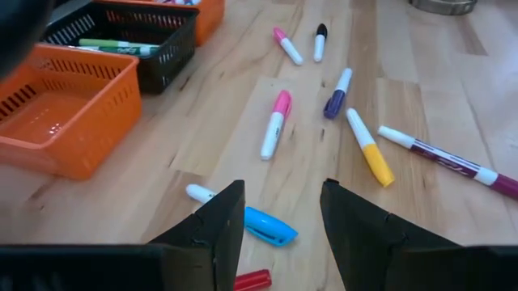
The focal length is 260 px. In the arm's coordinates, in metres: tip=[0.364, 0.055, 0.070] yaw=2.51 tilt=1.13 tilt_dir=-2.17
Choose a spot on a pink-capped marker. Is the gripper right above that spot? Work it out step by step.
Pink-capped marker: at (275, 124)
Spot straight below the gripper: (286, 265)
Error right in the image: about -0.002 m
Error up in the image: about 0.118 m
Image right, in the arm's axes = (cos(yaw), sin(yaw)) = (cos(2.51), sin(2.51)) = (-0.807, 0.590)
Image up, in the arm's axes = (-sin(yaw), cos(yaw)) = (-0.590, -0.807)
Move = error right * image right + error up * image up = -0.002 * (-0.807, 0.590) + 0.118 * (-0.590, -0.807) = (-0.068, -0.096) m
Goal = tip + move = (0.364, 0.055) + (-0.068, -0.096) = (0.296, -0.041) m
Length of the move = sqrt((-0.068)^2 + (-0.096)^2) = 0.118 m
Lined up (within 0.02 m)? 0.118 >= 0.02, so no
